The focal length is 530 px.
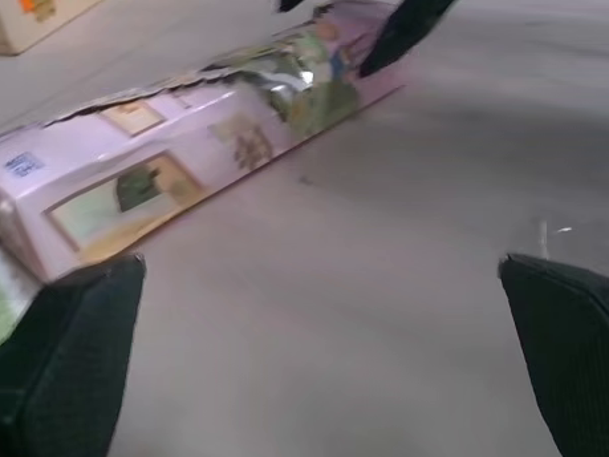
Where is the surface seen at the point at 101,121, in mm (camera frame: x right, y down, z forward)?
(-86, -45, 216)

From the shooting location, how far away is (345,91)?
290 millimetres

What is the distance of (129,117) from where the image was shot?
22.1cm

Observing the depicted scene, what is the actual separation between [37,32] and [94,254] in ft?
0.965

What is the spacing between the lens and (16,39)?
0.398m

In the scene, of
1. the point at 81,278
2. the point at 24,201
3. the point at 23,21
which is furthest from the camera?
the point at 23,21

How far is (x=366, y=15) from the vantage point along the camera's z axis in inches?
11.66

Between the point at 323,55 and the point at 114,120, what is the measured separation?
0.375ft

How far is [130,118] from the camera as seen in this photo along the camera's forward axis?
22.0cm

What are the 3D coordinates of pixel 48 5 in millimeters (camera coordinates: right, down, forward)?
(-215, -188, 425)

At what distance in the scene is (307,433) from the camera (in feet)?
0.506

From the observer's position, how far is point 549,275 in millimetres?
88

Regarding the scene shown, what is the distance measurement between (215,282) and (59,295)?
0.445 ft

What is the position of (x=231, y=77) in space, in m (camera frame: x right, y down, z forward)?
(-0.034, -0.071, 0.246)

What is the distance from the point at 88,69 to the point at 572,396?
381 mm

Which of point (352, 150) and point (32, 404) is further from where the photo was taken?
point (352, 150)

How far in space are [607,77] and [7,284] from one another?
1.133ft

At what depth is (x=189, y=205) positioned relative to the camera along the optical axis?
0.244 metres

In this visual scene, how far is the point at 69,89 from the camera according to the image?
0.349 m

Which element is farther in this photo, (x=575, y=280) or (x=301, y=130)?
(x=301, y=130)

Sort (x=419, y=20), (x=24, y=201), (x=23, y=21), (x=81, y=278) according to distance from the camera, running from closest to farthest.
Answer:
(x=81, y=278) → (x=24, y=201) → (x=419, y=20) → (x=23, y=21)

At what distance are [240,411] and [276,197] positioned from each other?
0.114 meters

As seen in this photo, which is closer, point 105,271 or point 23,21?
point 105,271
